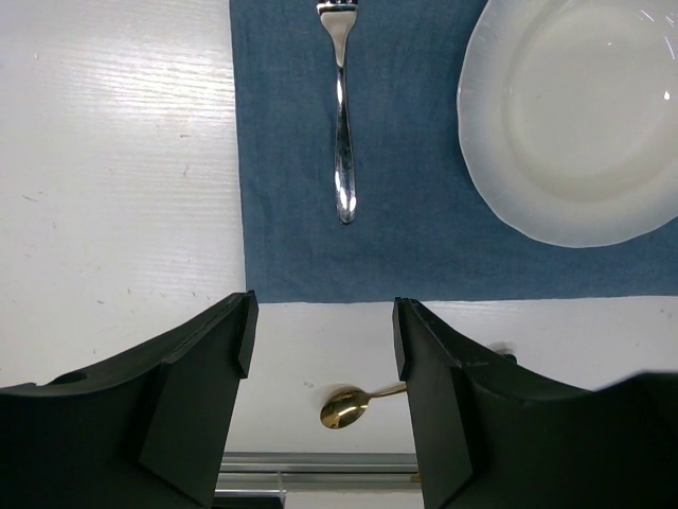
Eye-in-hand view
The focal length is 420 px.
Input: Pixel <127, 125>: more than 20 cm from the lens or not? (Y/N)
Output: Y
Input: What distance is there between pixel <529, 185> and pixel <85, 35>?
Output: 31.4 cm
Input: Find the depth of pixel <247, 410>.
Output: 38.9 cm
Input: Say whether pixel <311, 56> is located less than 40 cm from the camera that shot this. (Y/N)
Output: Y
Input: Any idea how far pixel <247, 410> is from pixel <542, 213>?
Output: 30.5 cm
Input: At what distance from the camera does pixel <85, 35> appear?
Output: 26.7 cm
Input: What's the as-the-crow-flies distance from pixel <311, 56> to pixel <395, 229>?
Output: 13.8 cm
